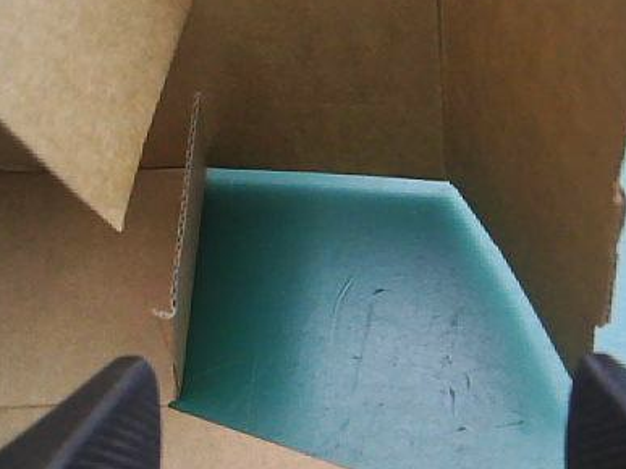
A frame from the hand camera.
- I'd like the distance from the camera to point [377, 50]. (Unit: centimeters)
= 25.4
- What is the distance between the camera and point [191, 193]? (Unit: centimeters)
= 29.9
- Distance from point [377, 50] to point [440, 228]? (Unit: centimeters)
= 8.4
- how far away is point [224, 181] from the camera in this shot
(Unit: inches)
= 13.1
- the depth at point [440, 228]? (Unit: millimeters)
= 309
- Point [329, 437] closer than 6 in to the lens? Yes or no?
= No
